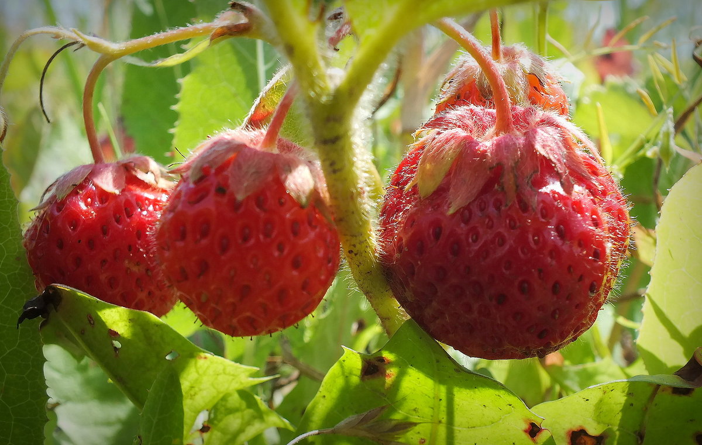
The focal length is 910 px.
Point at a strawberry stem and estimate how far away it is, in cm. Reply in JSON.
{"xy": [487, 70], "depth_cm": 5.1}
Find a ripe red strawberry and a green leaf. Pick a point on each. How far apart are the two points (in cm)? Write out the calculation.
Ripe red strawberry: pixel (502, 232), depth ~ 4.9 cm
Green leaf: pixel (143, 351), depth ~ 5.6 cm
Gap in the image plane ~ 2.2 cm
Depth gap = 5.6 - 4.9 = 0.7 cm
Distance = sqrt(gap in the image plane**2 + depth gap**2) = sqrt(2.2**2 + 0.7**2) = 2.3 cm
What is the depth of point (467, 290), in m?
0.050
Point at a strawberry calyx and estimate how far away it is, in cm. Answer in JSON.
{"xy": [498, 152], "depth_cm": 4.9}
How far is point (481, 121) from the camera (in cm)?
5.3
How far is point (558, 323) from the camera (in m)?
0.050
